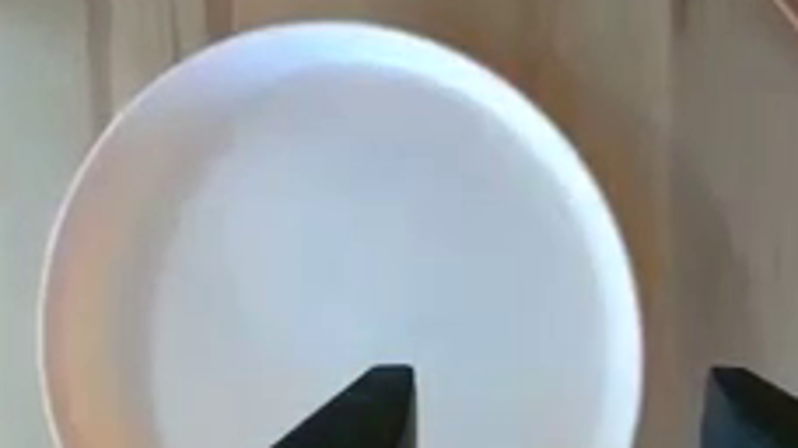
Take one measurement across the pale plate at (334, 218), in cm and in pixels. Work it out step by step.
Physical span: about 18.5 cm
Edge pixels: (60, 215), (632, 434)
Apparent span = sqrt((632 - 60)^2 + (434 - 215)^2) = 612 px
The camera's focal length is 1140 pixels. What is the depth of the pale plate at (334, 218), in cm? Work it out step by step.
Depth = focal length * physical span / apparent span = 1140 * 18.5 / 612 = 34.5 cm
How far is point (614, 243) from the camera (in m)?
0.303
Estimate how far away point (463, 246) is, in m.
0.332
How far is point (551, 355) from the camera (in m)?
0.325
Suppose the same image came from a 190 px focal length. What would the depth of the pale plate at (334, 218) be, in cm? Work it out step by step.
Depth = focal length * physical span / apparent span = 190 * 18.5 / 612 = 5.7 cm
